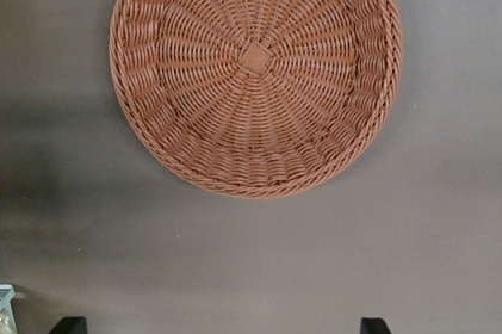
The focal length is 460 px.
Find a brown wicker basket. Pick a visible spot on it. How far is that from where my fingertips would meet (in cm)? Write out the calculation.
Where the fingertips would meet: at (227, 325), depth ≈ 16.3 cm
Brown wicker basket: at (256, 32), depth ≈ 49.1 cm
Forward = object depth - fingertip depth = 49.1 - 16.3 = 32.8 cm
Right of the fingertips ≈ 0.7 cm
Down from the fingertips ≈ -20.5 cm
Total distance = sqrt(forward^2 + right^2 + down^2) = sqrt(32.8^2 + 0.7^2 + (-20.5)^2) = 38.7 cm
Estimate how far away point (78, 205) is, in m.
0.57
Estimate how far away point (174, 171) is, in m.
0.50
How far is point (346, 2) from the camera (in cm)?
46.9
